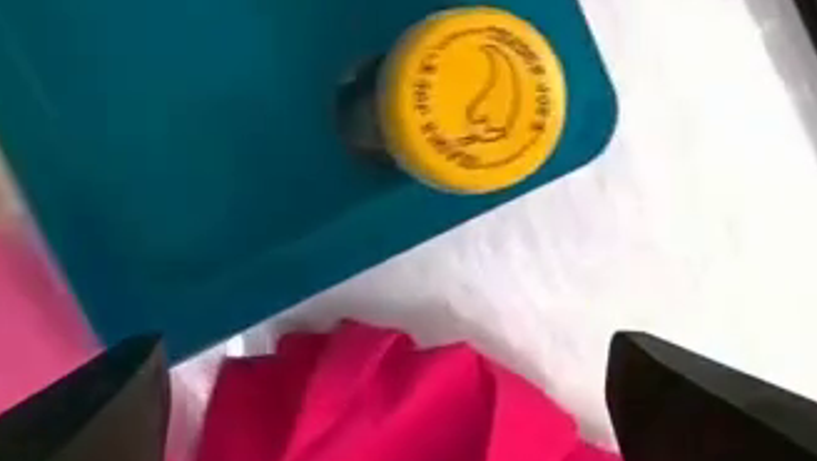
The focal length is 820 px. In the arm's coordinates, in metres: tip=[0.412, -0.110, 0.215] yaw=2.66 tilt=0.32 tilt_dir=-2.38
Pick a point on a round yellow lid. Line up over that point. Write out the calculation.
Round yellow lid: at (469, 76)
Where the gripper would land: (288, 242)
Offset right in the image ≈ 0.041 m
Offset up in the image ≈ 0.052 m
Image right, in the arm's axes = (cos(yaw), sin(yaw)) = (cos(2.66), sin(2.66)) = (-0.886, 0.463)
Image up, in the arm's axes = (-sin(yaw), cos(yaw)) = (-0.463, -0.886)
Move = offset right * image right + offset up * image up = 0.041 * (-0.886, 0.463) + 0.052 * (-0.463, -0.886) = (-0.060, -0.027) m
Goal = tip + move = (0.412, -0.110) + (-0.060, -0.027) = (0.352, -0.137) m
Distance to move = sqrt((-0.060)^2 + (-0.027)^2) = 0.066 m
Lined up before moving (within 0.02 m)? 0.066 >= 0.02, so no
